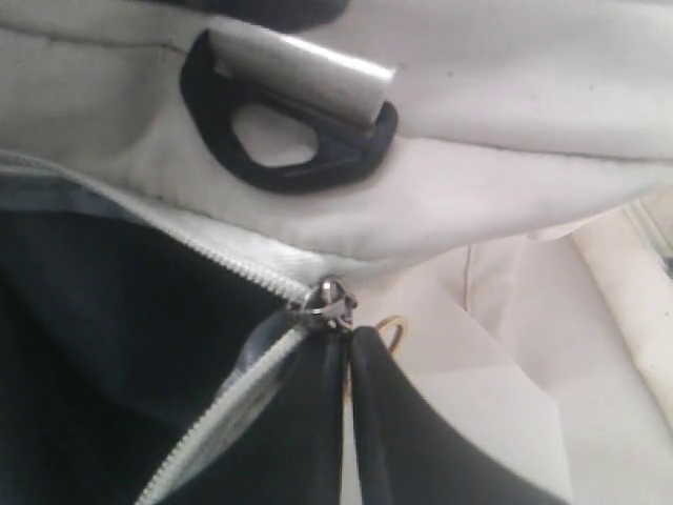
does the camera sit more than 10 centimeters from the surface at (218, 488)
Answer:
no
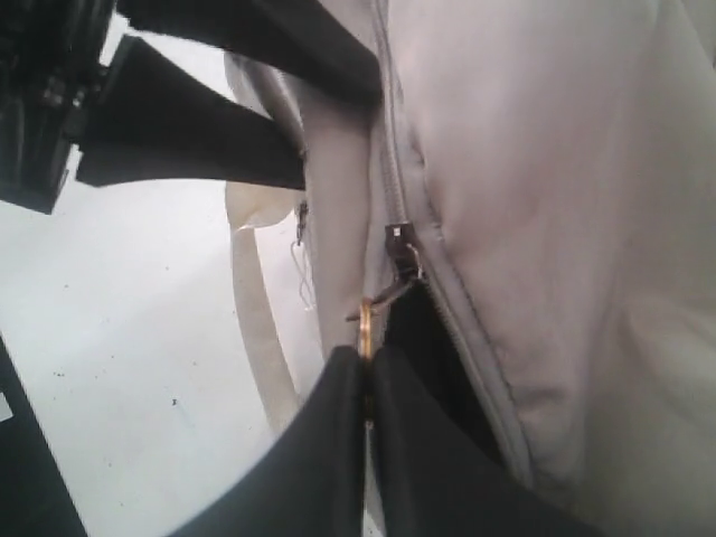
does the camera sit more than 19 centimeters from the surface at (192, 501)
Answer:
yes
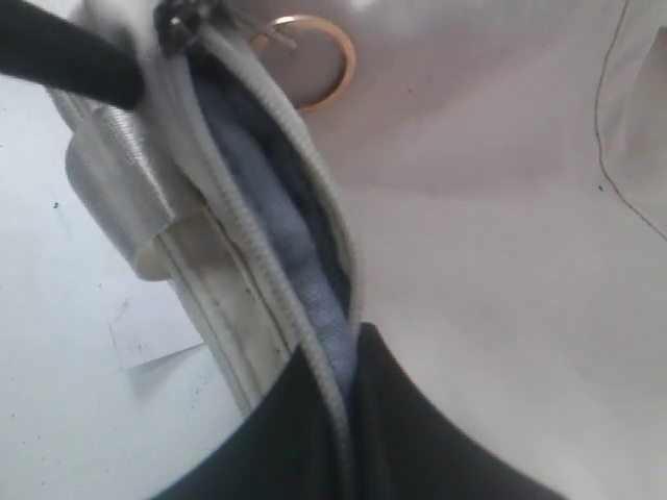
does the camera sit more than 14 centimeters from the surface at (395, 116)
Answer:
yes
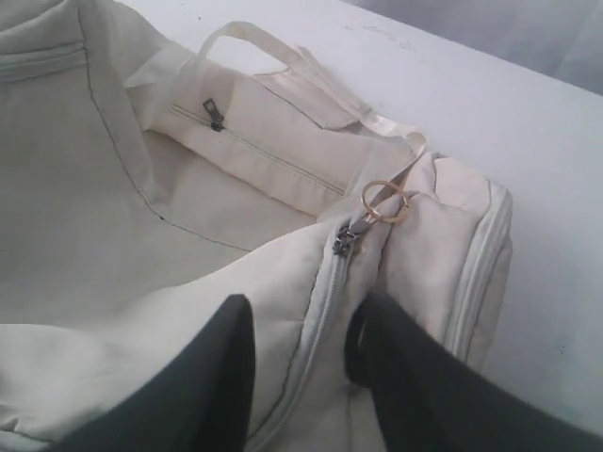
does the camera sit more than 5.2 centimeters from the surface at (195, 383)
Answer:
yes
